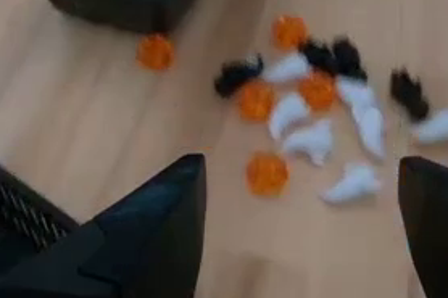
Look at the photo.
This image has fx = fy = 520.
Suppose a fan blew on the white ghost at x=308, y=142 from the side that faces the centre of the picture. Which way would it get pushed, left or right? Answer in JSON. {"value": "right"}
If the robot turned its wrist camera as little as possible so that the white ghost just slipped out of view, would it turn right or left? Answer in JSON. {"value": "left"}
